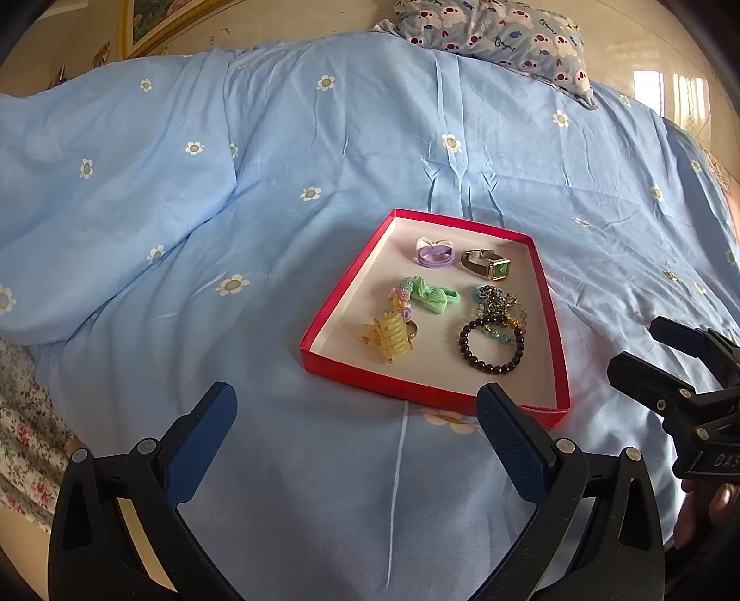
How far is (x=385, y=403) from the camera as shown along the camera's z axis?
0.19 metres

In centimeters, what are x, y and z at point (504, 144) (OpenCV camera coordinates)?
(33.2, -35.8, 50.2)

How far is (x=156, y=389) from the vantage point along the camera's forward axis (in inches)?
8.99

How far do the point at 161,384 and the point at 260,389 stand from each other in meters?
0.13

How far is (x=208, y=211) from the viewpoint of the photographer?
1.864 ft

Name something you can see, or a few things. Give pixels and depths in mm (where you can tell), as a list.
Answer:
- floral cloth (23, 416)
- shallow red tray (342, 296): 273 mm
- purple hair tie (434, 254)
- green bow tie (432, 298)
- patterned pillow (495, 33)
- dark bead bracelet (490, 348)

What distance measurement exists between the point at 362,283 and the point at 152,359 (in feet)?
0.84

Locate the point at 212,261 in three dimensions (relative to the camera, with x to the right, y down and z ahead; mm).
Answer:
(-235, -71, 423)

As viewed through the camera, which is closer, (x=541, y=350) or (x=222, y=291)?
(x=541, y=350)

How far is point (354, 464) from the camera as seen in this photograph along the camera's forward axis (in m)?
0.14

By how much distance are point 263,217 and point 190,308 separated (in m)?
0.28

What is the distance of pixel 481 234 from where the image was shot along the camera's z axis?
1.237 ft

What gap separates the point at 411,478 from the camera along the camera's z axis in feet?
0.42

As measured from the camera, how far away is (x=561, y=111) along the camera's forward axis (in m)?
0.44

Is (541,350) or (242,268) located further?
(242,268)

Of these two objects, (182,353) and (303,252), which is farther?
(303,252)

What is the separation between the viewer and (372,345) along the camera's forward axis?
236mm

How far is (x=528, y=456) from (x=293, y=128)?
2.402 feet
